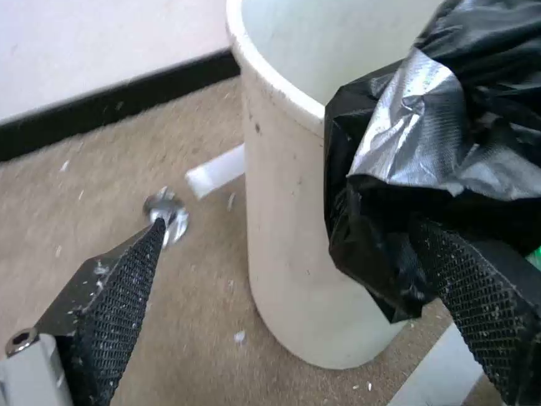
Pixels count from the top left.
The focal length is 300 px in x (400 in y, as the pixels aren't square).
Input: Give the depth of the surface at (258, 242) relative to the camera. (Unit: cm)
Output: 30.6 centimeters
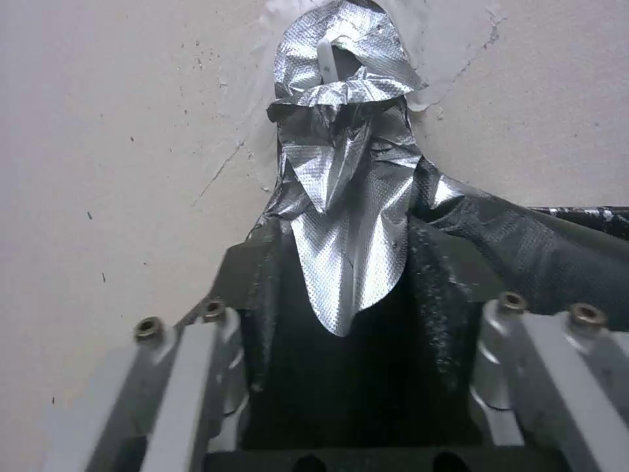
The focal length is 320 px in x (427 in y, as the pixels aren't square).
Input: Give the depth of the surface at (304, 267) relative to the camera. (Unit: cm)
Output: 12.7 centimeters
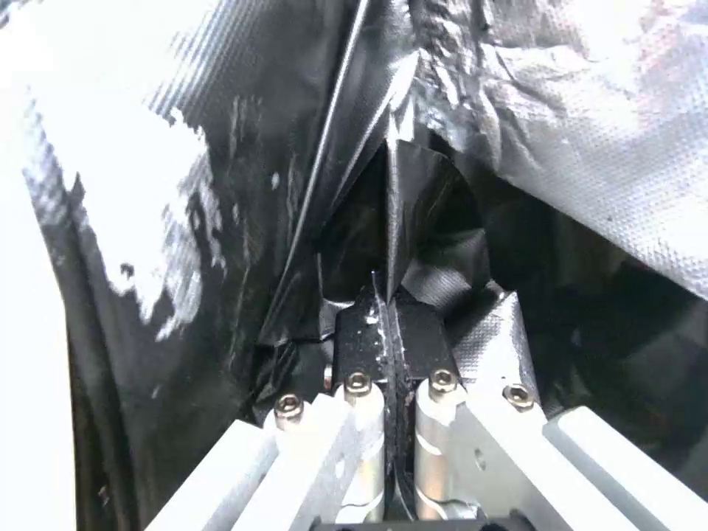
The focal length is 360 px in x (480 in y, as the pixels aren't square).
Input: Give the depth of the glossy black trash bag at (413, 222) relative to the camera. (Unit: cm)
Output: 9.5 centimeters
